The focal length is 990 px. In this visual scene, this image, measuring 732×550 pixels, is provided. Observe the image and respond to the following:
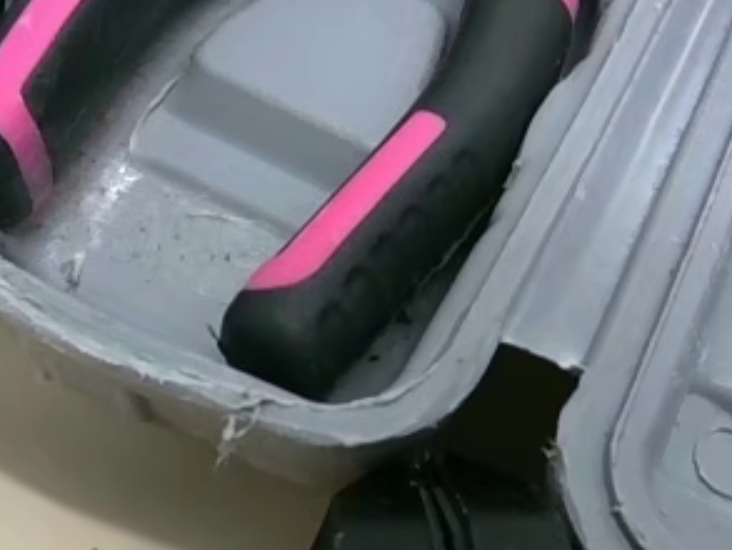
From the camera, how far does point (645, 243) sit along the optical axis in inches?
3.48

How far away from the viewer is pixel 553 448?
0.078m

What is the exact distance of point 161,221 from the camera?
4.00 inches

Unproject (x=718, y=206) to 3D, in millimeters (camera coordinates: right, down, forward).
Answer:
(32, -6, 92)

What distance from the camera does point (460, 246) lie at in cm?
9.8

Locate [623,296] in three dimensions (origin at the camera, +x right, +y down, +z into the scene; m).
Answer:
(0.022, 0.002, 0.085)

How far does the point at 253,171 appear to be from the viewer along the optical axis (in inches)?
4.17

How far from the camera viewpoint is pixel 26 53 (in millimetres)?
92

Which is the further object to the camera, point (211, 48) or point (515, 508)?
point (211, 48)

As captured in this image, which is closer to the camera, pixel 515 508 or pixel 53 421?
pixel 515 508

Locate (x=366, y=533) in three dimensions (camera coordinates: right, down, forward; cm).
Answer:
(0.0, 2.0, 7.3)

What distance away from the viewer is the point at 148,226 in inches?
3.98

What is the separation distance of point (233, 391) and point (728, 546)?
0.136 ft

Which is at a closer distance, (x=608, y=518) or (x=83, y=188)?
(x=608, y=518)

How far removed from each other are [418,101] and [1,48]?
4.0cm

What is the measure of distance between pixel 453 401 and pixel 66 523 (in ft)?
0.145

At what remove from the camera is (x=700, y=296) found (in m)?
0.086

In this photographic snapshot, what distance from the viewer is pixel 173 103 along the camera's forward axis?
108 mm
